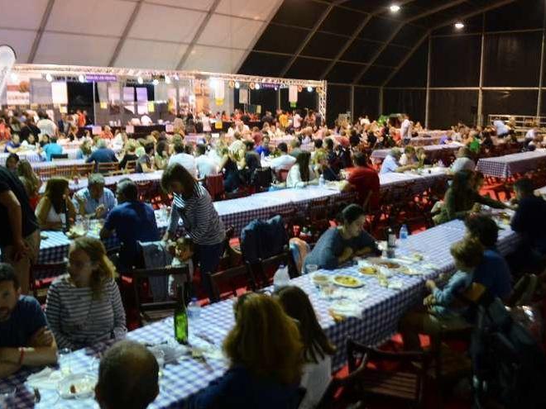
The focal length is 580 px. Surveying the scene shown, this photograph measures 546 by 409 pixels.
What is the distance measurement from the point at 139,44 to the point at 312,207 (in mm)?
14236

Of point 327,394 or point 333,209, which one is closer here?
point 327,394

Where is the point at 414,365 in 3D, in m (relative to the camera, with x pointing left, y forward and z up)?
(-0.92, 3.80, -1.05)

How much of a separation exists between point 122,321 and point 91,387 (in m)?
0.88

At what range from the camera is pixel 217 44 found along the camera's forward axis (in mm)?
21257

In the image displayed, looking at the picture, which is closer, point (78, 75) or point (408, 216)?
point (408, 216)

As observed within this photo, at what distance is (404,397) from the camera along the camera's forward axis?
3.28 metres

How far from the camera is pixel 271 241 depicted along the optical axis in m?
5.52

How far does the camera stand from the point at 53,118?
19671 mm

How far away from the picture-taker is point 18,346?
2.88 m

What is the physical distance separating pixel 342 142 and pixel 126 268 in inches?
377

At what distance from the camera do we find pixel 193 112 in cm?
2207

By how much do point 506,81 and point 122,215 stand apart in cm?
2417

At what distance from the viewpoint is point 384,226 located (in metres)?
8.66

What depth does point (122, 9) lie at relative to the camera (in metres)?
17.6

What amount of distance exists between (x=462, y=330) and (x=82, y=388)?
2.06m

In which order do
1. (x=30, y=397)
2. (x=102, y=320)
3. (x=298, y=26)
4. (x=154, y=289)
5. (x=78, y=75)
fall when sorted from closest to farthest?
(x=30, y=397) → (x=102, y=320) → (x=154, y=289) → (x=78, y=75) → (x=298, y=26)

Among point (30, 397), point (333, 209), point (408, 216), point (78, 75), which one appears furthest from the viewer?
point (78, 75)

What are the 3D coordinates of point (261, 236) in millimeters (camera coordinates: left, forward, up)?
(113, 5444, -303)

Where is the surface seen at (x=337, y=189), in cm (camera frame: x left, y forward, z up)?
(-95, 854, 22)

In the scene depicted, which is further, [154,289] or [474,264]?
[154,289]

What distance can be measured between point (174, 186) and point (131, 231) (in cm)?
66

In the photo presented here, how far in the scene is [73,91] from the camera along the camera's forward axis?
68.1 feet
